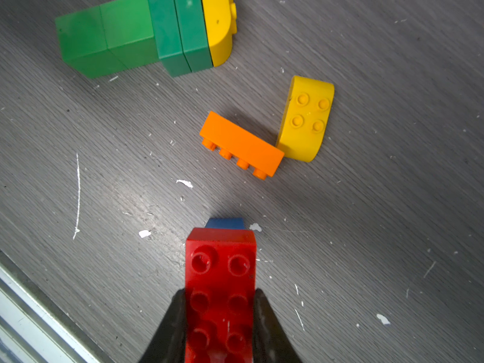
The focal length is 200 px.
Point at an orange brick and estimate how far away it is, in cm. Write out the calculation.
Position in the image: (239, 144)
Opposite edges: (203, 126), (276, 168)
Apparent size = √((276 - 203)² + (168 - 126)²) = 84 px
True size ≈ 6.2 cm
Depth = focal length × true size / apparent size = 200 × 6.2 / 84 = 14.8 cm
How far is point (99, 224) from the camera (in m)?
0.195
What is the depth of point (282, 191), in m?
0.179
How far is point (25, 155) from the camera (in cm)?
19.8
